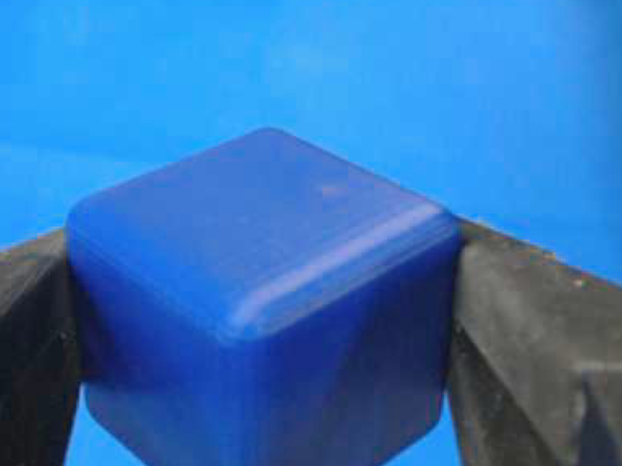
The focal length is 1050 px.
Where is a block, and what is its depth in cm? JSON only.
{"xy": [263, 317], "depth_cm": 11.8}
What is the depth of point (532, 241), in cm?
55.8
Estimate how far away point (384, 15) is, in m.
0.650
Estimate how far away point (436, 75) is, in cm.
62.5
